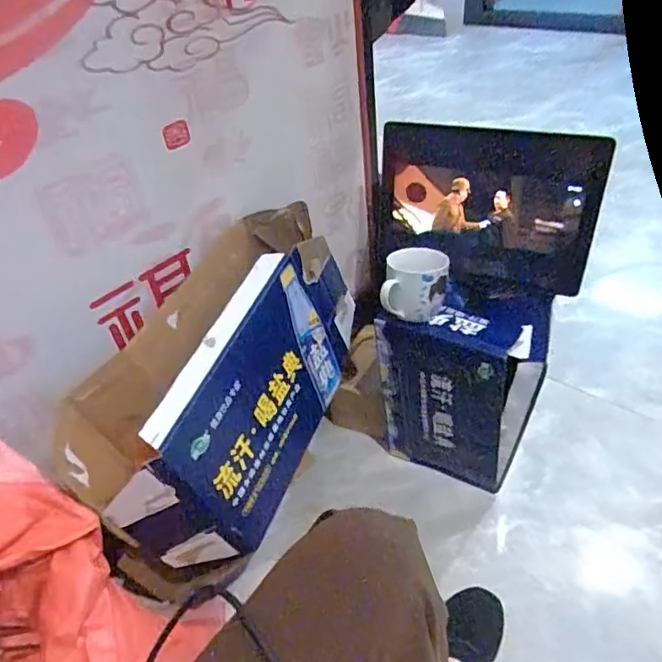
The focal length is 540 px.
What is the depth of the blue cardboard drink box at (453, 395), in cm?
87.5
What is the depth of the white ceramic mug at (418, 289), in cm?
75.6
